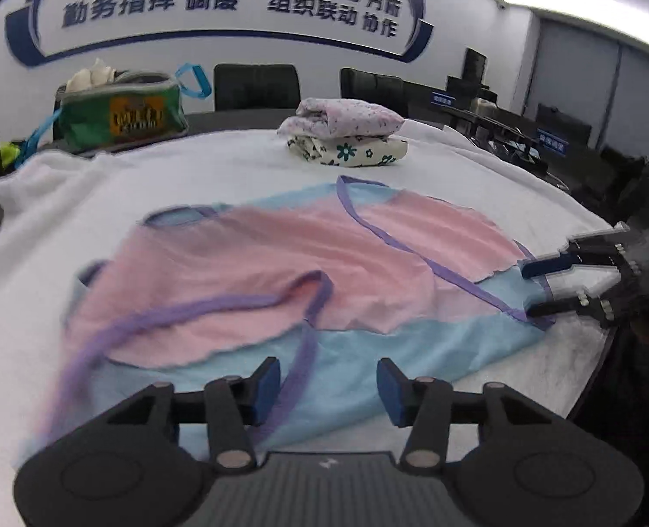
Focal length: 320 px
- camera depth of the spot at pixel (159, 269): 8.6 inches
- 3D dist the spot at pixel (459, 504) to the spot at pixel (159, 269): 9.2 inches
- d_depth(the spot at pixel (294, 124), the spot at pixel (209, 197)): 5.4 inches
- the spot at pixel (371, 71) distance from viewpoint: 110.7 inches
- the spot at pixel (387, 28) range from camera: 101.7 inches
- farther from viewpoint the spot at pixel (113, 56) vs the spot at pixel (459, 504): The spot at pixel (113, 56)
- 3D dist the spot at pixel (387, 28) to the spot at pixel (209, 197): 129.8 inches
